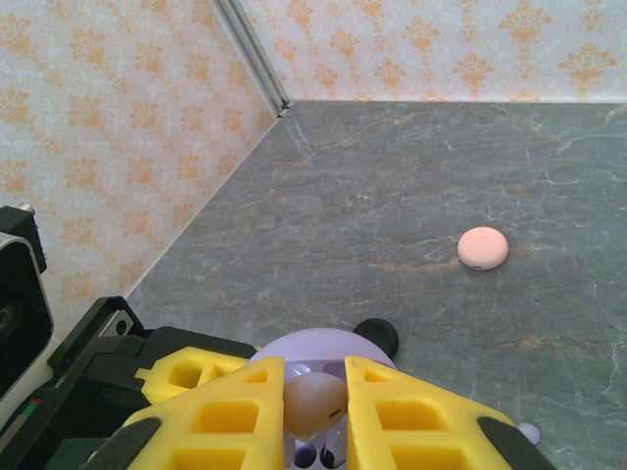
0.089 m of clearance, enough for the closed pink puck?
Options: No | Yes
Yes

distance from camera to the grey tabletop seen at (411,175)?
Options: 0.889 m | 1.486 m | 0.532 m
0.532 m

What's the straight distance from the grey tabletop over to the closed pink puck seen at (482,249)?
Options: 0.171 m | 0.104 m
0.171 m

